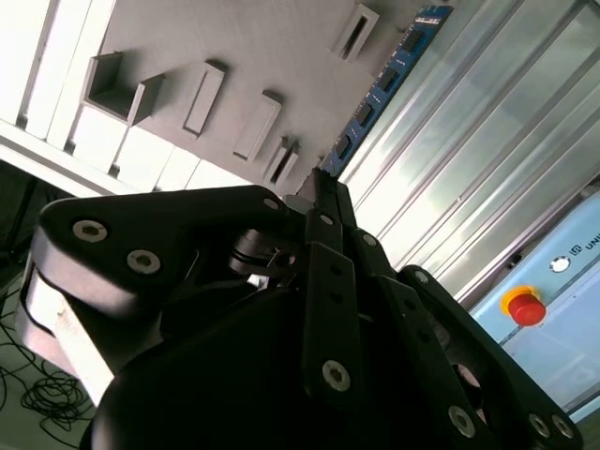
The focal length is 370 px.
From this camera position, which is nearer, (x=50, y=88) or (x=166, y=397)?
(x=166, y=397)

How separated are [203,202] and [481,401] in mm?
87

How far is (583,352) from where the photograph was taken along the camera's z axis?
391mm

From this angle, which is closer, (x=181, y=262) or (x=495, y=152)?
(x=181, y=262)

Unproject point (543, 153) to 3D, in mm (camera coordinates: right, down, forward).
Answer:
(211, -60, 317)

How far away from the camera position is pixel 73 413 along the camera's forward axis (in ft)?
5.18

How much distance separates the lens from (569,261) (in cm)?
32.9

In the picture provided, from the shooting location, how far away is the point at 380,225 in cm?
35.1

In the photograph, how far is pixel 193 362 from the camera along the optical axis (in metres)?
0.06

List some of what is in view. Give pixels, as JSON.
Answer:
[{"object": "stick", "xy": [381, 94]}]

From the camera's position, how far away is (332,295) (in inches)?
3.35

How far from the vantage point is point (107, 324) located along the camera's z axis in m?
0.07

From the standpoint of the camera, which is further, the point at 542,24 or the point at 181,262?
the point at 542,24

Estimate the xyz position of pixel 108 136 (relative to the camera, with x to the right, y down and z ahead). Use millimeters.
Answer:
(-161, -73, 311)

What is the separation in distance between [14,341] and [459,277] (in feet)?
5.34

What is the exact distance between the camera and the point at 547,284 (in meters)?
0.34

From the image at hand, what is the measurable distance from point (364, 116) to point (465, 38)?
0.17m

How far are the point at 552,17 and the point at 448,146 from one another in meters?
0.11
